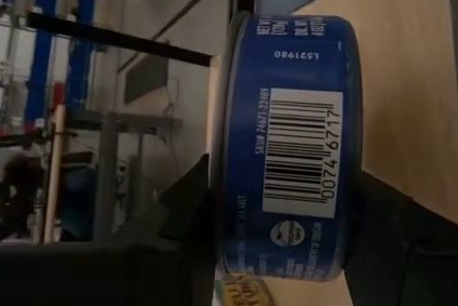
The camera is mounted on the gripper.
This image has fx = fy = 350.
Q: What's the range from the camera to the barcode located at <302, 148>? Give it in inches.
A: 3.0in.
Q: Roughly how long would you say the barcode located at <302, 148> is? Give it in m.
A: 0.028m.
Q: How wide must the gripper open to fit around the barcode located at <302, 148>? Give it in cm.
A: 1.6cm.
